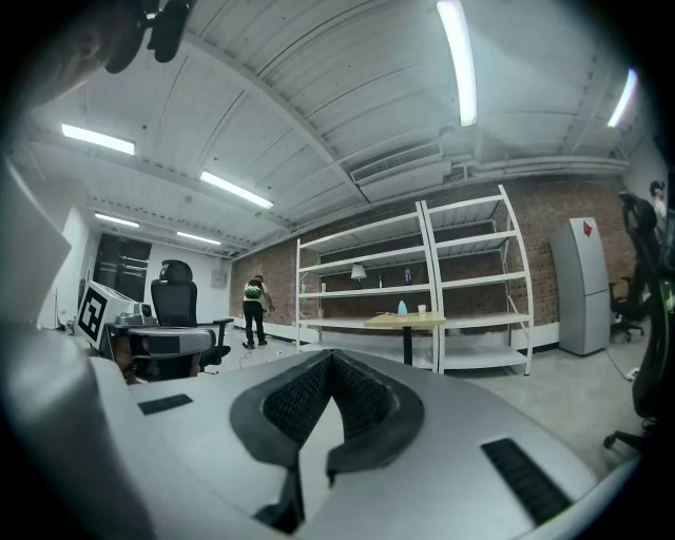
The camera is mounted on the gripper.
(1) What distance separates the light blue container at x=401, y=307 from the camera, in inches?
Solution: 52.8 in.
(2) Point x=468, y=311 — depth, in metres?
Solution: That's 1.707 m.
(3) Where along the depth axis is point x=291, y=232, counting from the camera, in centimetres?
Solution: 376.9 cm.
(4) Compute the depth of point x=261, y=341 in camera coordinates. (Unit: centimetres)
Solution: Depth: 297.3 cm.
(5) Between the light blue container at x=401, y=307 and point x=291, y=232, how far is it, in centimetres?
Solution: It comes to 319.5 cm.
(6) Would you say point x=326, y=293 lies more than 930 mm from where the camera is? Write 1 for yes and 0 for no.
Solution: 1
